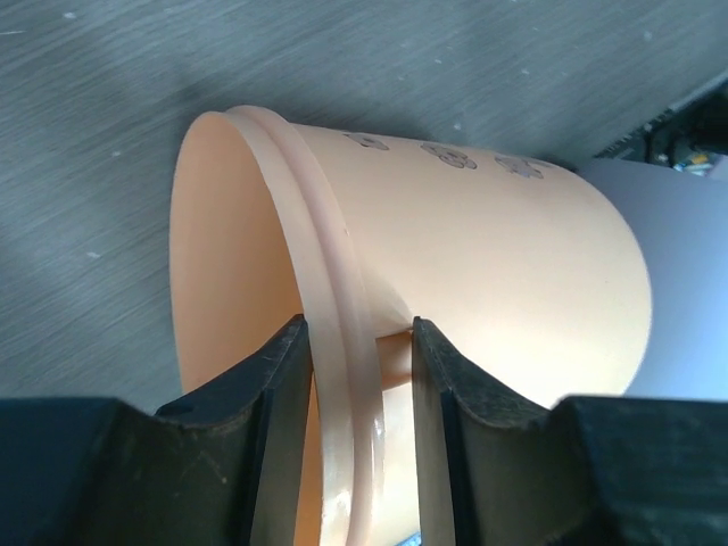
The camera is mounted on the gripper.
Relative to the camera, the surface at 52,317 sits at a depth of 30 centimetres.
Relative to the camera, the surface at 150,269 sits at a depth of 31 centimetres.
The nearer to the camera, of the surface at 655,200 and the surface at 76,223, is the surface at 76,223.
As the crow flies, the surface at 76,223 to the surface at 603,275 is 31 centimetres.
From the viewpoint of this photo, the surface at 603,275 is 23 centimetres away.
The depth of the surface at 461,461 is 7 centimetres.
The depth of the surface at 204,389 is 8 centimetres.
